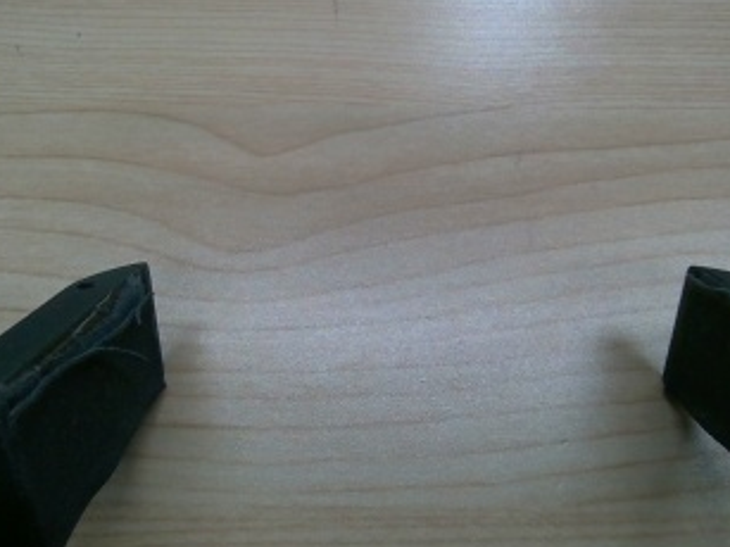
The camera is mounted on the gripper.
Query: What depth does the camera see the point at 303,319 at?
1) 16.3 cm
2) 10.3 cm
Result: 2)
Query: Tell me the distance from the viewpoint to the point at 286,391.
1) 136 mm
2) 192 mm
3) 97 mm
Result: 3)
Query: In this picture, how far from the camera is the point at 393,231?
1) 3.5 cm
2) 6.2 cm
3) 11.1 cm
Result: 3)
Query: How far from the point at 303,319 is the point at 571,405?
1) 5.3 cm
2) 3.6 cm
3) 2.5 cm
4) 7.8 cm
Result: 1)
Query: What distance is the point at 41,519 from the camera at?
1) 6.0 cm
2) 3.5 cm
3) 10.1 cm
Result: 1)
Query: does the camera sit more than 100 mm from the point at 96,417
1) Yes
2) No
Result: 2)
